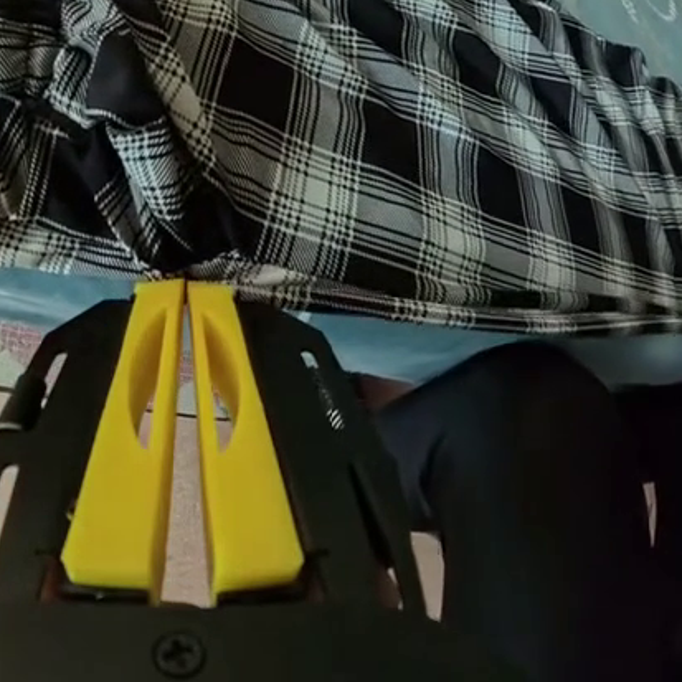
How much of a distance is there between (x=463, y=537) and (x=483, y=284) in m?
0.16

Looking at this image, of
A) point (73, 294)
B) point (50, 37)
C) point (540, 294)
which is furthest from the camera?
point (540, 294)

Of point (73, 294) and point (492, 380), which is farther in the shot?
point (492, 380)

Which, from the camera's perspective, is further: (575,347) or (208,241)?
(575,347)

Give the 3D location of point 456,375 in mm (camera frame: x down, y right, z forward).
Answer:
(26, 88, 356)

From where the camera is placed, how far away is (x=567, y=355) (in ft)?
1.07

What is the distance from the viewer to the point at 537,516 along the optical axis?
10.33 inches

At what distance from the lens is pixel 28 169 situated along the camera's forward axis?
0.520 ft

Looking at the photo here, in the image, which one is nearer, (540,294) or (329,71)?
(329,71)

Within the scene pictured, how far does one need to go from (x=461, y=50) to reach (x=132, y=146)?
242mm

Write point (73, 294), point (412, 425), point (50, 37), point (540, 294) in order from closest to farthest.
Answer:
point (50, 37) → point (73, 294) → point (540, 294) → point (412, 425)

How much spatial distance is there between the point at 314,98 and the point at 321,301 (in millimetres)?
107

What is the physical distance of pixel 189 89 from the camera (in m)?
0.17

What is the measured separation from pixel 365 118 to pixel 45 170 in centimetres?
16.9

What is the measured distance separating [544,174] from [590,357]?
13.6 cm

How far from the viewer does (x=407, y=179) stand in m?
0.25

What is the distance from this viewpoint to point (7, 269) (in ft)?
0.60

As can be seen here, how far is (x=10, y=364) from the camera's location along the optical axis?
0.61 m

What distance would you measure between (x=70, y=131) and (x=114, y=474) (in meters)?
0.17

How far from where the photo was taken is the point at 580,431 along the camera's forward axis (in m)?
0.28

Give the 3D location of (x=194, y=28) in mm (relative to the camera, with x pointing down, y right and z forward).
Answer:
(-153, -62, 188)

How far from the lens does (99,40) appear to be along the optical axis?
14.3cm

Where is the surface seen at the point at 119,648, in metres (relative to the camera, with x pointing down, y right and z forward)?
(0.038, -0.023, 0.045)
